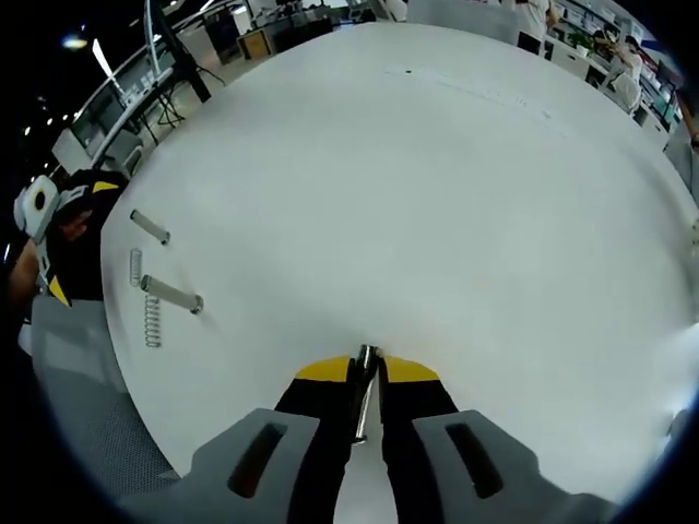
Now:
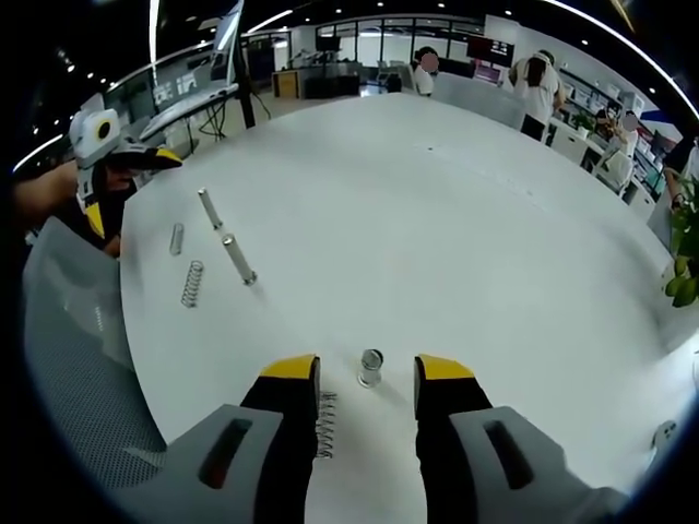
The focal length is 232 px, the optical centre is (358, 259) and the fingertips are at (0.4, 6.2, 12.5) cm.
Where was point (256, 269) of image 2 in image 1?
[201, 292]
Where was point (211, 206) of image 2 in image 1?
[151, 225]
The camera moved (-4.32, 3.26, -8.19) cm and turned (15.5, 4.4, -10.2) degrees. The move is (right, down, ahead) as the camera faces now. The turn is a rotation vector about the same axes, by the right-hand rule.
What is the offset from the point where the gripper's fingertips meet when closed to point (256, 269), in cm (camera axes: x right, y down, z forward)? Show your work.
Match in image 1: (201, 292)
Lens distortion: too large to triangulate
Estimated depth ≈ 22.5 cm
Right of the camera ≈ -10.7 cm
Down from the camera ≈ 1.0 cm
From the fingertips = (right, down, depth) - fingertips = (-10.7, 1.0, 22.5) - (0.4, 6.2, 12.5) = (-11.1, -5.2, 10.0) cm
Between the fingers? no
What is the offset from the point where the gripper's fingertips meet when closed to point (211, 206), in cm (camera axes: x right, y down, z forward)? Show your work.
Match in image 1: (151, 225)
Lens distortion: too large to triangulate
Estimated depth ≈ 24.2 cm
Right of the camera ≈ -18.3 cm
Down from the camera ≈ -6.5 cm
From the fingertips = (right, down, depth) - fingertips = (-18.3, -6.5, 24.2) - (0.4, 6.2, 12.5) = (-18.7, -12.7, 11.7) cm
Between the fingers? no
